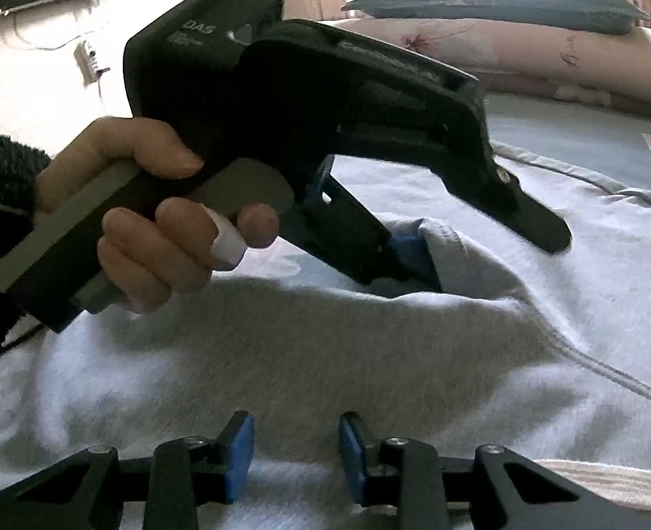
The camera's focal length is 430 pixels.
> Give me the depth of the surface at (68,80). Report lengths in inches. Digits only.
60.6
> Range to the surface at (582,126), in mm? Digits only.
524
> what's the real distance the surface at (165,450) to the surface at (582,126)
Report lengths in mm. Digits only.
648
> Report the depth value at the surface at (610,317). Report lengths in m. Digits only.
0.177
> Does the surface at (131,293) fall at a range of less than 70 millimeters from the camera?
no
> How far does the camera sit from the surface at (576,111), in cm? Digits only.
62.2
